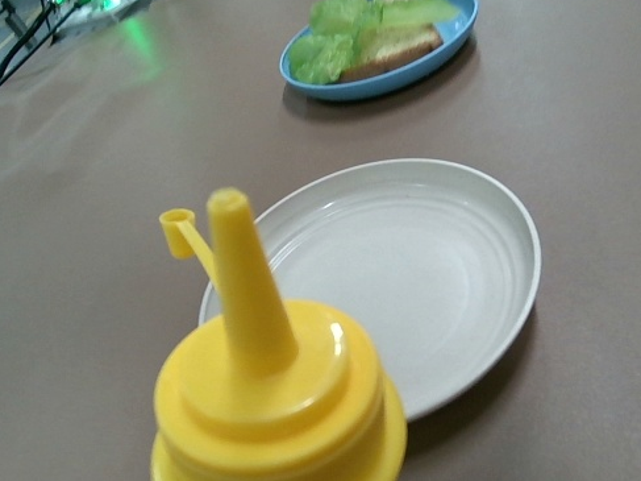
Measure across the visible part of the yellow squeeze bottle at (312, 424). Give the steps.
Actual span ≈ 4.6 cm
Opposite edges: (158, 380), (402, 450)
Span in pixels = √((402 - 158)² + (450 - 380)²) = 254 px
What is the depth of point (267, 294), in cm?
8.4
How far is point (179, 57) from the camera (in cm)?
68.9
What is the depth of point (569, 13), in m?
0.455
